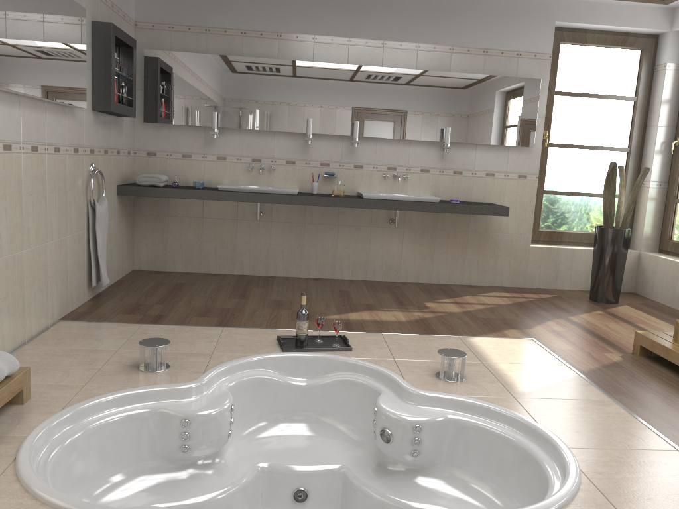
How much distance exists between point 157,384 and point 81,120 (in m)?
2.04

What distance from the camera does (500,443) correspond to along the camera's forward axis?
256cm

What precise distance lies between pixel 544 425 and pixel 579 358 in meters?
1.11

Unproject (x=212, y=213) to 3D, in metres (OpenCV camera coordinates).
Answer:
(-1.13, -0.36, 5.25)

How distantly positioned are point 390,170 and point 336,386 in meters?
2.65

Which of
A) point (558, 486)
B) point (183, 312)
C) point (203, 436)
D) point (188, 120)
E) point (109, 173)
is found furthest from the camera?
point (188, 120)

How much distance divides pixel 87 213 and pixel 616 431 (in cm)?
345

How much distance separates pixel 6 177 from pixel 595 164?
493 centimetres

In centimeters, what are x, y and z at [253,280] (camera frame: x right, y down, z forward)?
(-75, 23, 514)

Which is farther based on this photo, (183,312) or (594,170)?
(594,170)

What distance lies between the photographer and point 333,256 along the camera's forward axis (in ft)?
17.7

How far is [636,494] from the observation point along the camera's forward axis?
202 cm

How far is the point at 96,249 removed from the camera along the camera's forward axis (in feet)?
13.7

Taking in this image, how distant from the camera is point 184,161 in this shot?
5160 mm

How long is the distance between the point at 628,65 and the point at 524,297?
2.42 metres

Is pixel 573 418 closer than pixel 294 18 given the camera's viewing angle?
Yes

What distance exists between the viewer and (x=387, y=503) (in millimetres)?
2613

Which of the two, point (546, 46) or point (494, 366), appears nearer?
point (494, 366)

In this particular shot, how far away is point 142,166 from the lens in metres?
5.14

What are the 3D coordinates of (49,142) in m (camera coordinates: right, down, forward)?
(-1.66, -0.64, 3.36)

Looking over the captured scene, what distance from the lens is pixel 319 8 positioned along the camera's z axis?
16.5 ft

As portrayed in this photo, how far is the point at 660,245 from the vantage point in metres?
5.54

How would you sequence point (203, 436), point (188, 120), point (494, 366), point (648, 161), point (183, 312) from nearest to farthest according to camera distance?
1. point (203, 436)
2. point (494, 366)
3. point (183, 312)
4. point (188, 120)
5. point (648, 161)
